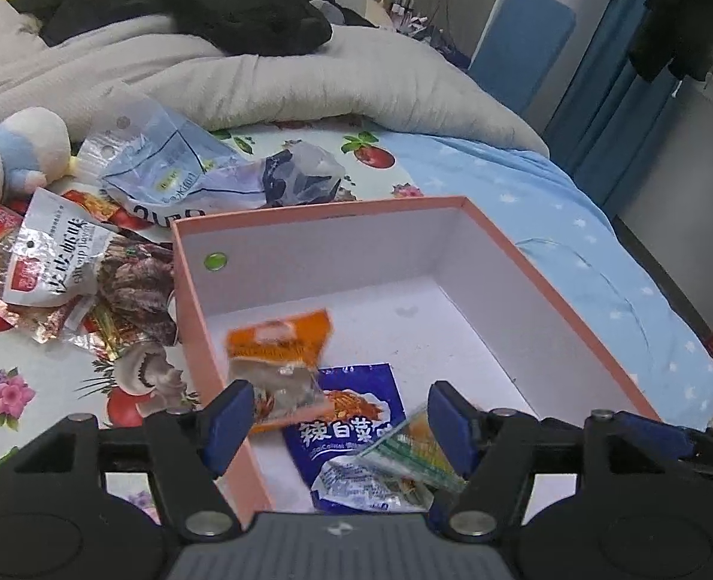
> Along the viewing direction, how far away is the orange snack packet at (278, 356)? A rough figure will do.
341 millimetres
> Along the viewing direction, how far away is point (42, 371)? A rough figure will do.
316 millimetres
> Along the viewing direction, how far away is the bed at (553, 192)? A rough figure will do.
838 millimetres
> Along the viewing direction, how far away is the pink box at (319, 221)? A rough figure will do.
399 millimetres
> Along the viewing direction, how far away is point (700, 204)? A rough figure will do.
1690 millimetres
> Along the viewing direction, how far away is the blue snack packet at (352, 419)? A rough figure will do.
358 millimetres
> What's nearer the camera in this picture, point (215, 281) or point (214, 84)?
point (215, 281)
